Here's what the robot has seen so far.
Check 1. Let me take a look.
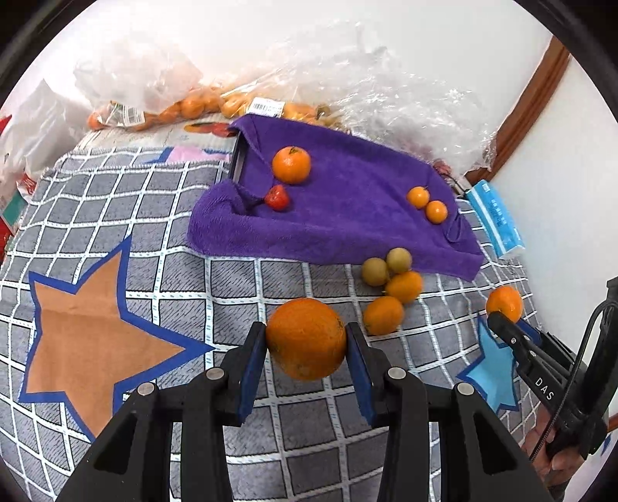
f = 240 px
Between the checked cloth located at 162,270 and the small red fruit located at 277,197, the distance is 12.0cm.
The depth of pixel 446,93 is 22.5cm.
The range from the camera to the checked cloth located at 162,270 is 16.0cm.
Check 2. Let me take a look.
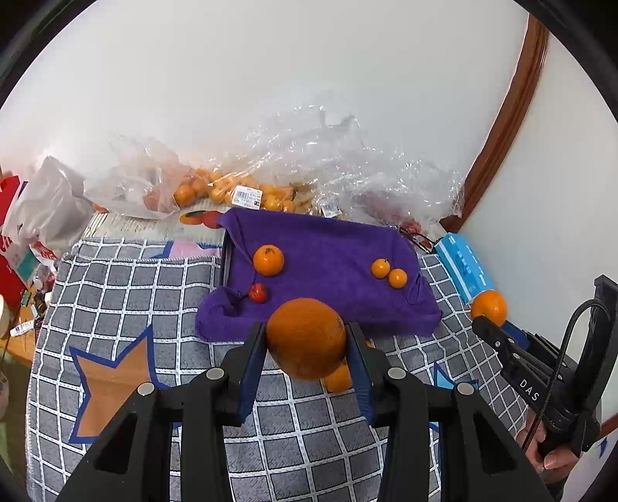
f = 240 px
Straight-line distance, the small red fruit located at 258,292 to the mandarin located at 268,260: 4.7cm.
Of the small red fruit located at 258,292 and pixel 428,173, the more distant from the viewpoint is pixel 428,173.
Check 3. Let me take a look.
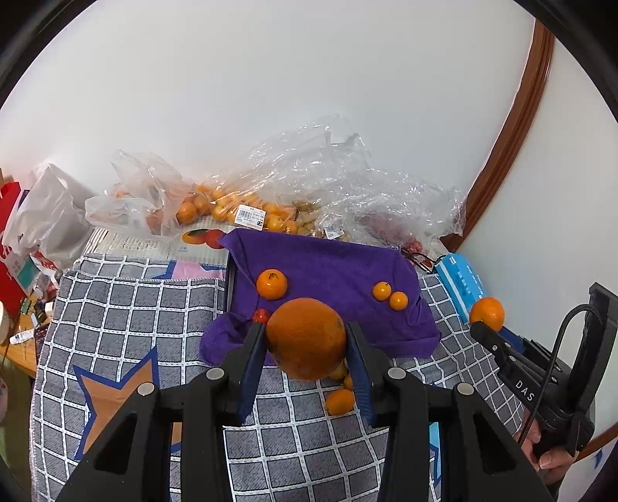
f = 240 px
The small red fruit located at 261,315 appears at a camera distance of 29.1cm.
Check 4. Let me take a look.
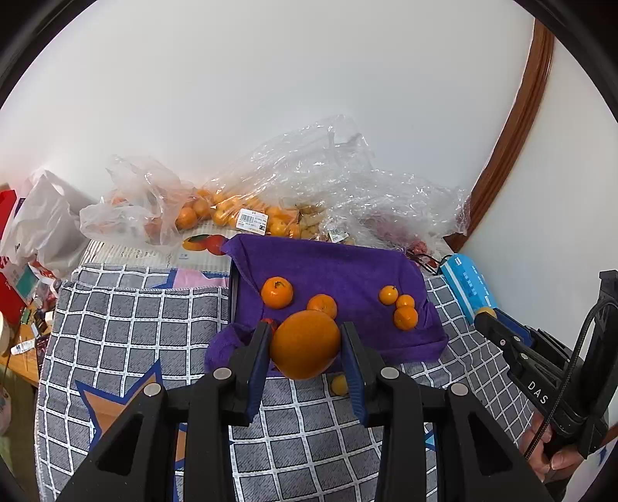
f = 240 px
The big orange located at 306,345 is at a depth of 10.0cm.
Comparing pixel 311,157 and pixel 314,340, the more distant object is pixel 311,157.
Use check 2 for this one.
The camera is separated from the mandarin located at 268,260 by 31.3cm.
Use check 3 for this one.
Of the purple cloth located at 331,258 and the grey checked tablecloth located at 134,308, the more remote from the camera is the purple cloth.
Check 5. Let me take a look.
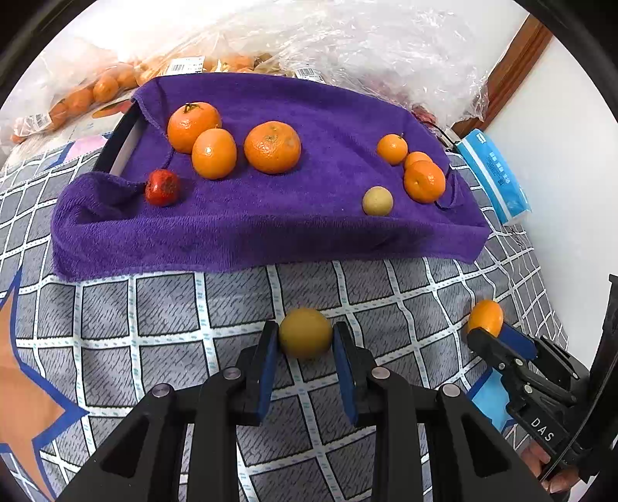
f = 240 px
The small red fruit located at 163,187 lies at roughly 11.7cm from the camera.
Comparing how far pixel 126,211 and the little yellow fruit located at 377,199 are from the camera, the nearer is pixel 126,211.
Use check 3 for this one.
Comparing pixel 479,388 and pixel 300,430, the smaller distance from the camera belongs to pixel 300,430.
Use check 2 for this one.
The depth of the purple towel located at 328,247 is 41.0cm.
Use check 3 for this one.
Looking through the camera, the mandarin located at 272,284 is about 31.5cm away.
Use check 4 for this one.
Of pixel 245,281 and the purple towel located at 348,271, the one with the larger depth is the purple towel located at 348,271.
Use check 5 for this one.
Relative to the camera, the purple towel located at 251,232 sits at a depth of 11.1cm.
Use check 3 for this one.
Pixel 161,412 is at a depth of 5.6cm.
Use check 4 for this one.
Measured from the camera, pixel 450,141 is 45.1cm away.
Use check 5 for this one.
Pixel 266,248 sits 12.3cm from the camera.
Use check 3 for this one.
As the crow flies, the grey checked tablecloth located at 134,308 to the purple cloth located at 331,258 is 33.4cm.
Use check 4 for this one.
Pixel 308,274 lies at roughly 38.7cm from the camera.
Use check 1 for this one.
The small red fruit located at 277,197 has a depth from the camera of 21.2cm.
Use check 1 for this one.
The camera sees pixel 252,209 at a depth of 21.8cm.
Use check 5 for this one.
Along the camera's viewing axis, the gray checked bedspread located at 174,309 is 11.2cm out.
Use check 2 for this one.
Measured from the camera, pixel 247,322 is 24.8cm away.
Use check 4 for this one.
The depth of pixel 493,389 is 30.1cm.
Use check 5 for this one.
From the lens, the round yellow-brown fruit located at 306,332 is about 10.6cm away.
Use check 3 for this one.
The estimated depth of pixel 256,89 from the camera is 33.3cm.
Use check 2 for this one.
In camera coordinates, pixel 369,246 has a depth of 43.8cm.
